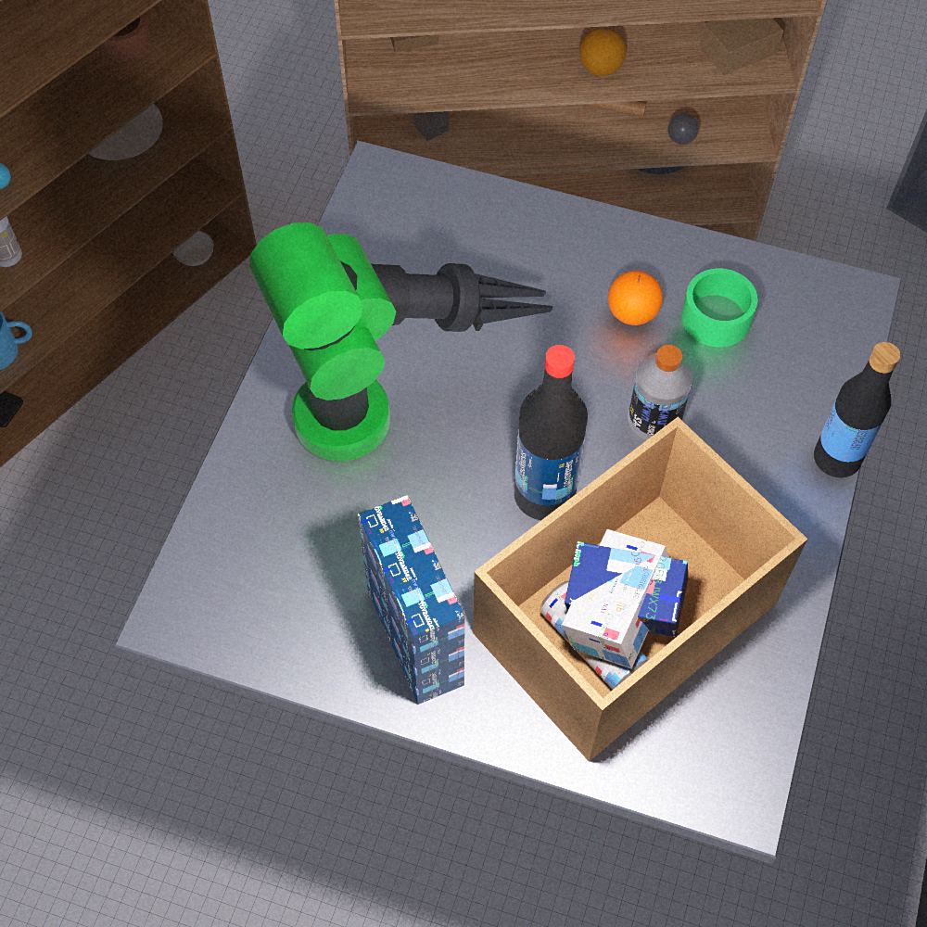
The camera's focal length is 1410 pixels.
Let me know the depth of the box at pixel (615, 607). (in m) Depth: 1.51 m.
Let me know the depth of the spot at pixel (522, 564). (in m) Depth: 1.55 m.
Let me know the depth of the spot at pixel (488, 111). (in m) Depth: 2.62 m.
